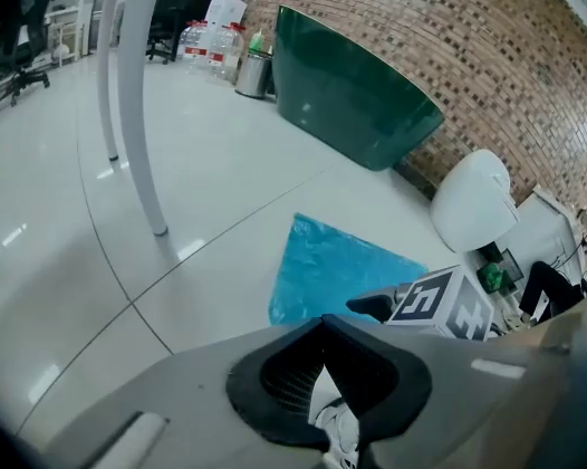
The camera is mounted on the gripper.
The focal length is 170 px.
Assess if the dark green tub @ (354, 93) is at a larger distance from the camera than the bag @ (330, 271).
Yes.
Camera-to-point at (241, 331) range (centimetres)?
~26.5 centimeters.
Which is more close to camera, the point at (183, 285) or the point at (196, 217)?
The point at (183, 285).
Camera distance of the point at (333, 220) (centimetres)?
~50.9 centimeters.
Depth of the point at (416, 163) from the viewer (centimetres)?
~103.9 centimeters.
Estimate how far from the lens the point at (438, 96) is. Measure in centimetres.
~69.3 centimeters.
Give me the range from the camera to the point at (210, 288). Measure in centimetres.
~28.8 centimeters.
